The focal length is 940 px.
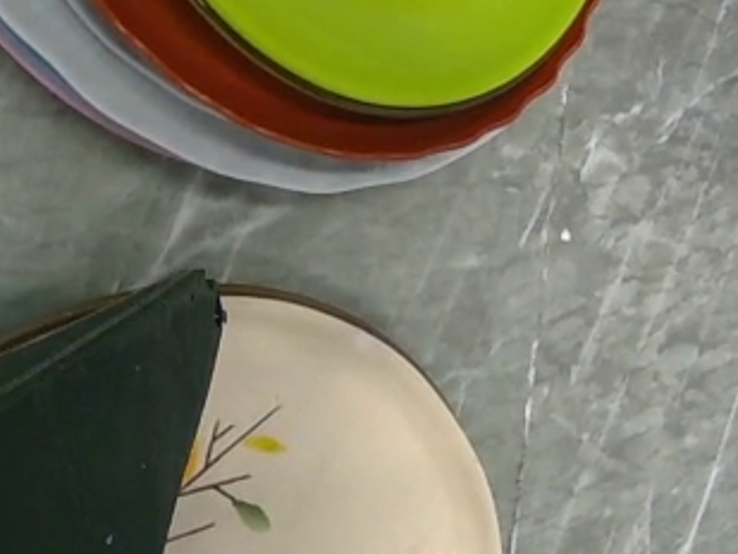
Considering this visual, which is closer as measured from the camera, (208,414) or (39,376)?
(39,376)

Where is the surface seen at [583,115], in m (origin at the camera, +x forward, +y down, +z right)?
(0.367, -0.065, 0.086)

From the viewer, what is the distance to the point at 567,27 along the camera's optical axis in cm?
26.3

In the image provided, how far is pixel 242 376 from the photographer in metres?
0.274

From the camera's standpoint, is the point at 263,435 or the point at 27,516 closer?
the point at 27,516

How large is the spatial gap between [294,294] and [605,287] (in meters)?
0.152

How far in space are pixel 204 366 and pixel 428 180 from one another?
19.1 centimetres

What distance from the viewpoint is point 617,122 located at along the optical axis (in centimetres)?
37.6

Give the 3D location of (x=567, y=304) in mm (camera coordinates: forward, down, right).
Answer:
(372, 11, 80)

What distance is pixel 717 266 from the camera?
1.370ft

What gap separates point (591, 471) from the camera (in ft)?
1.271

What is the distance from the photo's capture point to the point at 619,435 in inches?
15.54

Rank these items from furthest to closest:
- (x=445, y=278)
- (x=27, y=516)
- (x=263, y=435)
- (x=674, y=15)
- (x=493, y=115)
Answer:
1. (x=674, y=15)
2. (x=445, y=278)
3. (x=263, y=435)
4. (x=493, y=115)
5. (x=27, y=516)

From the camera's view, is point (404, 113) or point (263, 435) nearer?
point (404, 113)

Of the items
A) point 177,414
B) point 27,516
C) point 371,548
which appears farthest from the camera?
point 371,548

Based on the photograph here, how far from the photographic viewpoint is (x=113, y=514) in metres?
0.122

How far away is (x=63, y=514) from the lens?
11.0cm

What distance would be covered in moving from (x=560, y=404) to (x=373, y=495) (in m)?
0.106

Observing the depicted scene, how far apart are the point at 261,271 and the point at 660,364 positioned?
193mm

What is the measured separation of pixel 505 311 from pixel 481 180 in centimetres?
5.1

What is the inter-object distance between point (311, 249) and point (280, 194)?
0.021 meters

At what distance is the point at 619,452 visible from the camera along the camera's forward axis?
39.6cm

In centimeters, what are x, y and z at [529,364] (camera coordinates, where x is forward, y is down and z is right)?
(36.5, 3.4, 6.3)
